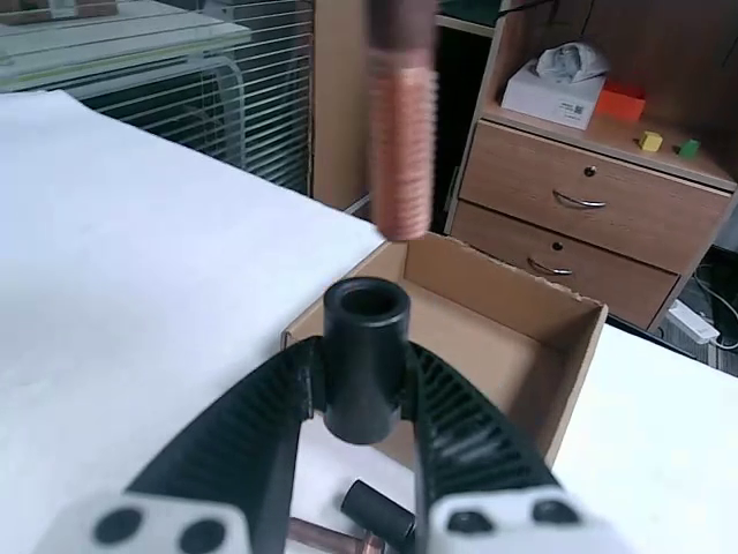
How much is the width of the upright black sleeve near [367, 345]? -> about 1.9cm
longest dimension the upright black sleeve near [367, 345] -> about 4.3cm
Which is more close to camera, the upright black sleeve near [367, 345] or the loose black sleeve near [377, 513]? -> the upright black sleeve
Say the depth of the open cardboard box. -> about 38.4cm
